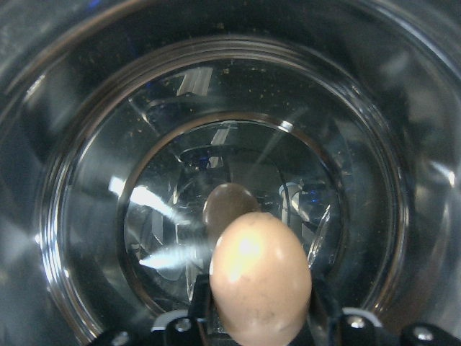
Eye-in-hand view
Looking through the gripper camera, what's the vertical distance between the gripper's aim line and the egg at (260, 274)? Up 24mm
Depth to the egg at (260, 274), please. 124mm
